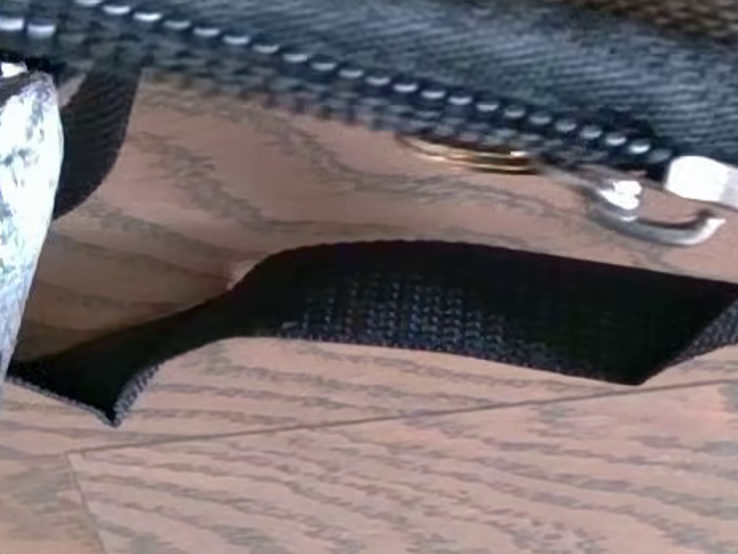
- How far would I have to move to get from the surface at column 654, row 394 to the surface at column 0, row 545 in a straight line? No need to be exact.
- 8in
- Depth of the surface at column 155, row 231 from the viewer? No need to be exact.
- 10in
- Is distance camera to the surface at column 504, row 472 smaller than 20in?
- Yep
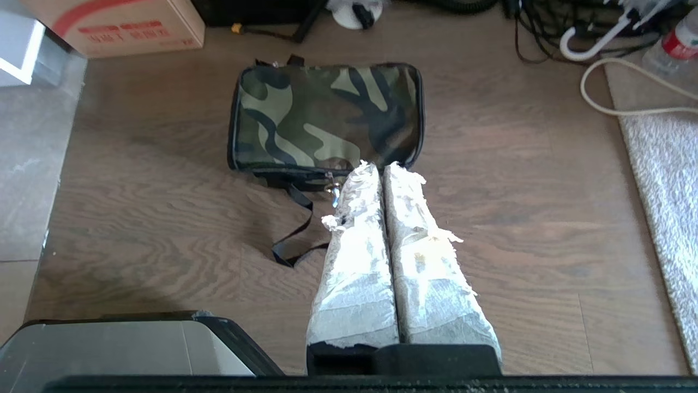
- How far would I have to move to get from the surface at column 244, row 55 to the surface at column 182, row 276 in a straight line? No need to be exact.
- 20in
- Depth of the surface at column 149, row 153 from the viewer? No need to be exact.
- 31in
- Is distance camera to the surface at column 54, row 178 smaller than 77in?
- Yep
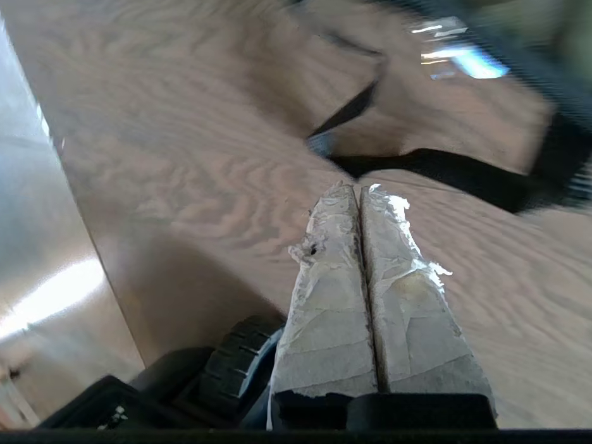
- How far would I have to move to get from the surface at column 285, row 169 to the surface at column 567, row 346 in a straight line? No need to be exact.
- 12in
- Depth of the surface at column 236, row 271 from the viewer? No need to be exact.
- 21in
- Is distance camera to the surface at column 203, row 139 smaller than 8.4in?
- Nope
